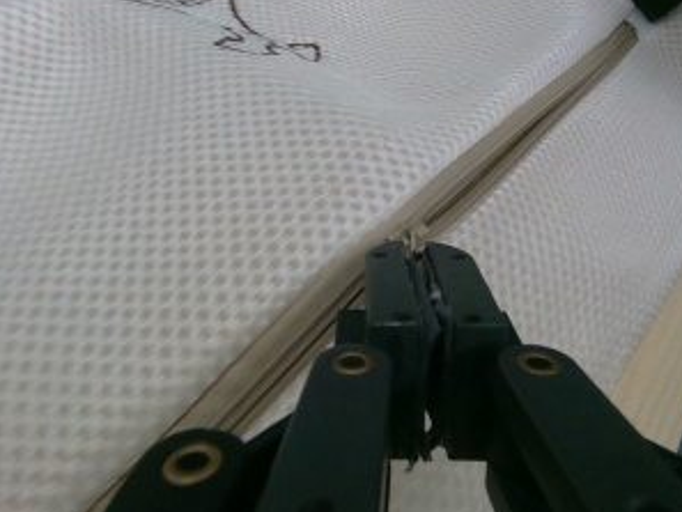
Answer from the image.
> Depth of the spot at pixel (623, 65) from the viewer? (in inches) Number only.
9.4
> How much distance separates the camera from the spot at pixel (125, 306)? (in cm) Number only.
11.6
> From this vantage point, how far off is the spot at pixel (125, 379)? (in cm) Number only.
10.3
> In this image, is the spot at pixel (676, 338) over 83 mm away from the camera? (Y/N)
Y
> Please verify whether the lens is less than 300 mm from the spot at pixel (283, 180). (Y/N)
Y
